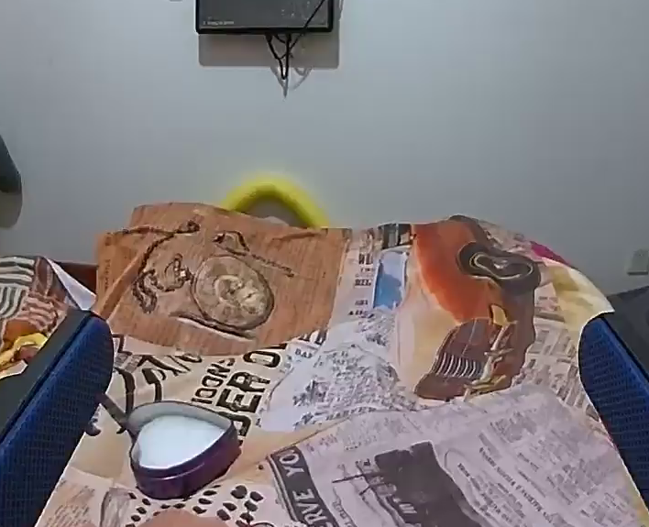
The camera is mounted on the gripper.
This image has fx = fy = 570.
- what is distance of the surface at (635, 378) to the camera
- about 4 inches
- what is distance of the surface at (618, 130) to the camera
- about 61 inches
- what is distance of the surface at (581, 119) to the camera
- about 61 inches
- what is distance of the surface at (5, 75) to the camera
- about 65 inches
